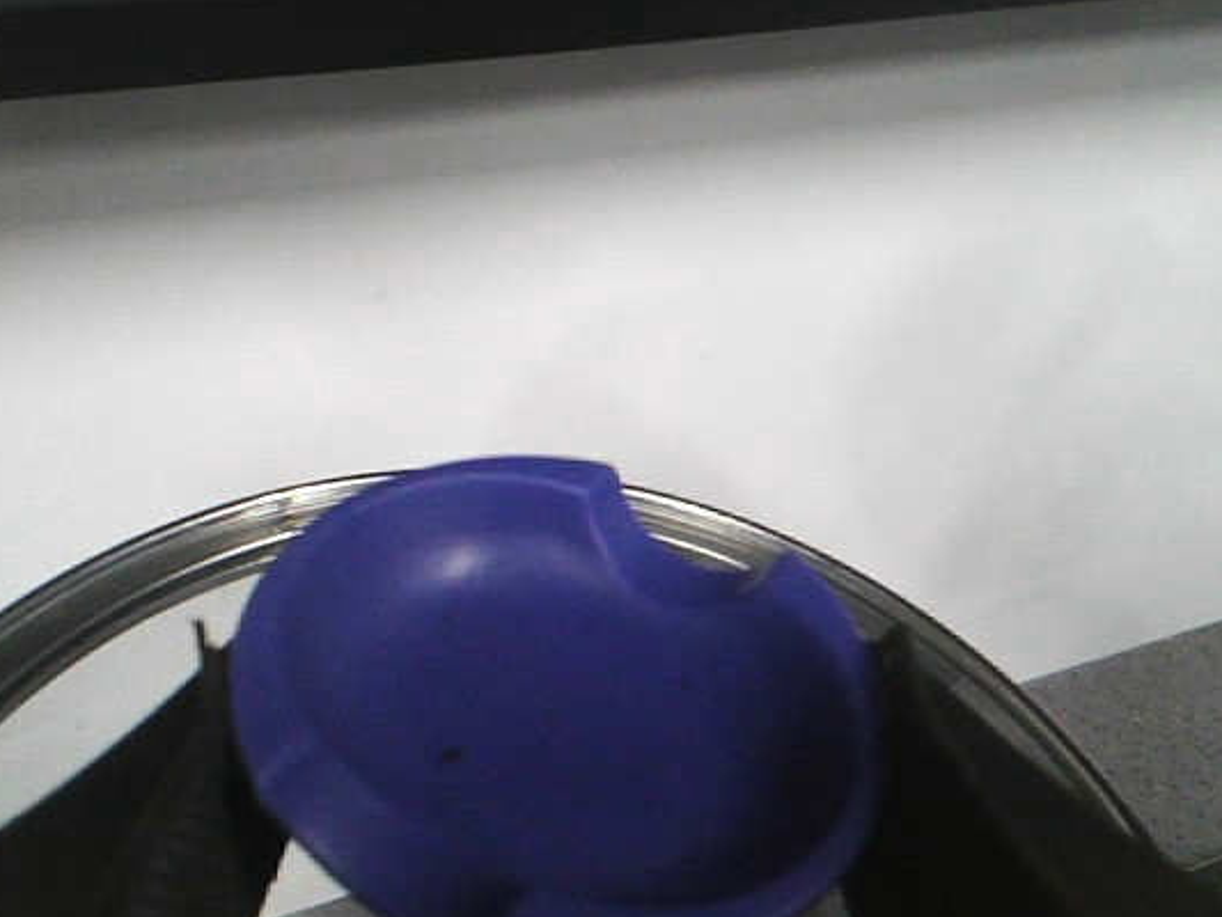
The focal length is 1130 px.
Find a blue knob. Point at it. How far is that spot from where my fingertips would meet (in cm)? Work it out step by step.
Where the fingertips would meet: pixel (568, 709), depth: about 11.6 cm
Blue knob: pixel (574, 748), depth: about 10.9 cm
Forward = object depth - fingertip depth = 10.9 - 11.6 = -0.7 cm
Right of the fingertips: about 0.1 cm
Down from the fingertips: about 0.2 cm
Straight-line distance = sqrt(forward^2 + right^2 + down^2) = sqrt((-0.7)^2 + 0.1^2 + 0.2^2) = 0.7 cm
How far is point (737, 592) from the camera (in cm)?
12.0
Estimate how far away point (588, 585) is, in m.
0.123
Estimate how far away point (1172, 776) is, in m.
0.454
